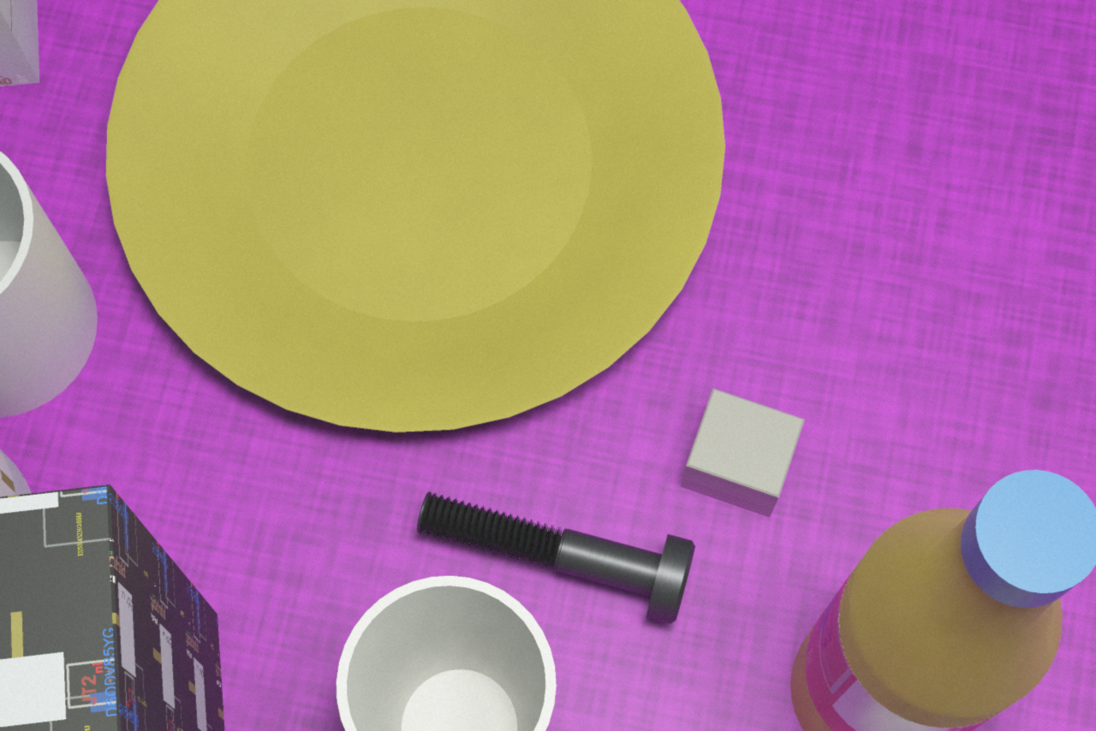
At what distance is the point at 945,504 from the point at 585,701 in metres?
0.151

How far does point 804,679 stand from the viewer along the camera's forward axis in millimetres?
625

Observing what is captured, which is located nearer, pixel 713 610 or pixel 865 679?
pixel 865 679

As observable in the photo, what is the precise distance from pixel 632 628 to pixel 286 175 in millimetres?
219

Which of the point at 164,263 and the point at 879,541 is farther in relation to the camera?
the point at 164,263

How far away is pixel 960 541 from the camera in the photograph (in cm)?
46.1

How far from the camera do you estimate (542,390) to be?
670 millimetres

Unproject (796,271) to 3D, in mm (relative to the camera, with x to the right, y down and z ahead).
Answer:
(95, -36, 711)

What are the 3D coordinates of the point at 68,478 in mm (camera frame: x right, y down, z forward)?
(-176, 42, 684)

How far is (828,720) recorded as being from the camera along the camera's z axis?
1.999ft

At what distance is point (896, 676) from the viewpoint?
517 mm

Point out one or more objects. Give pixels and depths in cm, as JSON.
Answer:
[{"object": "bottle", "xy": [949, 613], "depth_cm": 48.3}, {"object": "plate", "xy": [413, 193], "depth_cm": 71.7}]

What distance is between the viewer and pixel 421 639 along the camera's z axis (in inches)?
24.24

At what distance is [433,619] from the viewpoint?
601mm

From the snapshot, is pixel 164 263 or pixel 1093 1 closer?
pixel 164 263

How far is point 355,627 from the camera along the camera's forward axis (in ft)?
1.864

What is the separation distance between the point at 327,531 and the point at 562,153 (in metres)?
0.172

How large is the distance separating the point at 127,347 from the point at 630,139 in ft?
0.681
